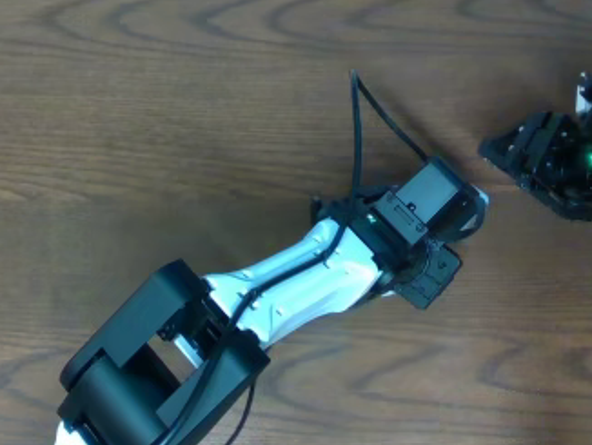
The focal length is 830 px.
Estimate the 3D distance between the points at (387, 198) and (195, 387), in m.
0.299
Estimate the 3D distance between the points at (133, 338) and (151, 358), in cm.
3.1
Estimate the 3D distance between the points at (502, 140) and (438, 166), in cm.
16.9
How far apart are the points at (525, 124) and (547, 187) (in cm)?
6.9
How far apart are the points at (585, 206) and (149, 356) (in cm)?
48.8
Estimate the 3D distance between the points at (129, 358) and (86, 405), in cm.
4.7
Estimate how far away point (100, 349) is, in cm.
53.3
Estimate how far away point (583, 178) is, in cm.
74.8
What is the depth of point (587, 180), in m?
0.745
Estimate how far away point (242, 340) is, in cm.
51.1
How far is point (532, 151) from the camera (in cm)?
78.4
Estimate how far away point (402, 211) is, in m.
0.717
